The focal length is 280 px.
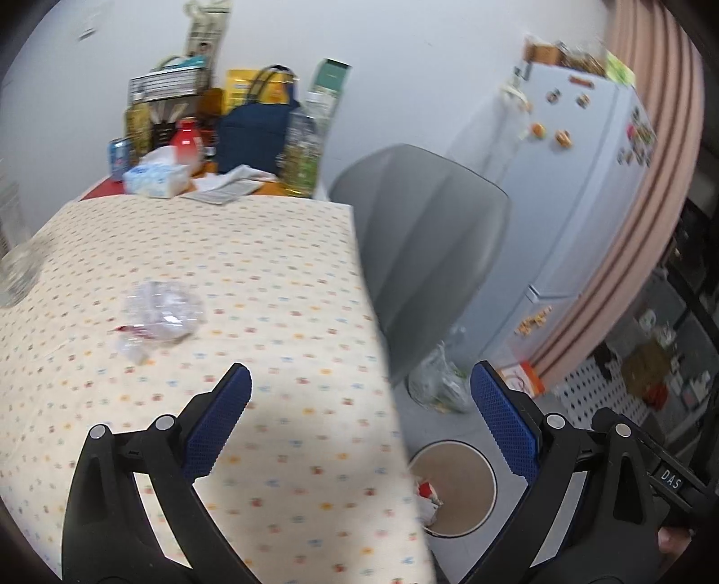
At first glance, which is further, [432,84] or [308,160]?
[432,84]

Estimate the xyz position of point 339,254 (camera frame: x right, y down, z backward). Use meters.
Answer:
(-0.030, -0.051, -0.433)

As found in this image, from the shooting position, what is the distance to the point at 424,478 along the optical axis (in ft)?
2.176

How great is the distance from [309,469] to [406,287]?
0.540m

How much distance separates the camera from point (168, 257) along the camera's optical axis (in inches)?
12.73

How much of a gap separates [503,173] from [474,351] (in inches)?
30.48

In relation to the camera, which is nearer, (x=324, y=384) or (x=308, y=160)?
(x=324, y=384)

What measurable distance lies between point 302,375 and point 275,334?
0.057 m

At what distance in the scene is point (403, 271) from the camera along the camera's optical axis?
68.8 cm

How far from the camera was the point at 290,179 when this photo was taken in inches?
22.02

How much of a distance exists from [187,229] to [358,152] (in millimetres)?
750

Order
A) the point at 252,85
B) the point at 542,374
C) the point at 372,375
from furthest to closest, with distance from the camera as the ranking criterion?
the point at 542,374 > the point at 252,85 > the point at 372,375

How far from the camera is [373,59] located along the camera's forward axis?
717 mm

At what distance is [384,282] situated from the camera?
2.436ft

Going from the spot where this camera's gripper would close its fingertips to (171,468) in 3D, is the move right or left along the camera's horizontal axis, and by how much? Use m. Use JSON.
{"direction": "left", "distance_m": 0.045}

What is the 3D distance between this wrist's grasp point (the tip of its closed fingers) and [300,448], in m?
0.127

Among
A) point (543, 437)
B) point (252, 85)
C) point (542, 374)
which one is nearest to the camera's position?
point (543, 437)

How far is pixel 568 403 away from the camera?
3.992 ft

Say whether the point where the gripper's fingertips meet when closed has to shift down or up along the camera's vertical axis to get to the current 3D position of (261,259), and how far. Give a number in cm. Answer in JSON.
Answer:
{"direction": "up", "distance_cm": 7.4}

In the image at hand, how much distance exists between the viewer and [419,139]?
95.8 centimetres

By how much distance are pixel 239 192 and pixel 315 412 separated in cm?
47.6

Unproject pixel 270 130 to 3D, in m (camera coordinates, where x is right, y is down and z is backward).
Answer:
(-0.203, -0.359, -0.535)

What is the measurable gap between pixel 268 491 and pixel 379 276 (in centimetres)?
62.9

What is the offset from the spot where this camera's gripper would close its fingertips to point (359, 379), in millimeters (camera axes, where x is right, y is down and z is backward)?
(1, 58, -136)

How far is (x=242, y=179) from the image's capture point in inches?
22.32

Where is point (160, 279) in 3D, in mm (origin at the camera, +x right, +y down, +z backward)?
(-255, -10, -287)

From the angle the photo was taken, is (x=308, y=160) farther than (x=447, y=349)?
No
